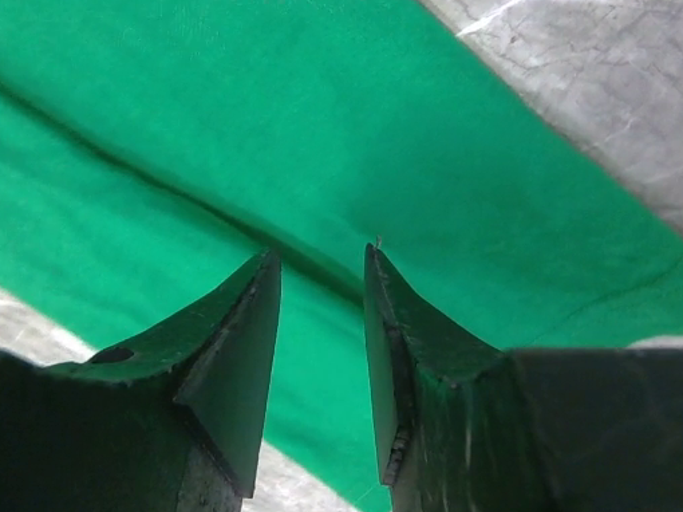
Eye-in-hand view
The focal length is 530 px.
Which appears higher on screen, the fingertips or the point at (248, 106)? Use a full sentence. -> In the image, the point at (248, 106) appears higher than the fingertips.
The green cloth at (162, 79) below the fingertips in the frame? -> No.
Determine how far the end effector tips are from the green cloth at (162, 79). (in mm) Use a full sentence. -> The green cloth at (162, 79) lies roughly 73mm from the fingertips.
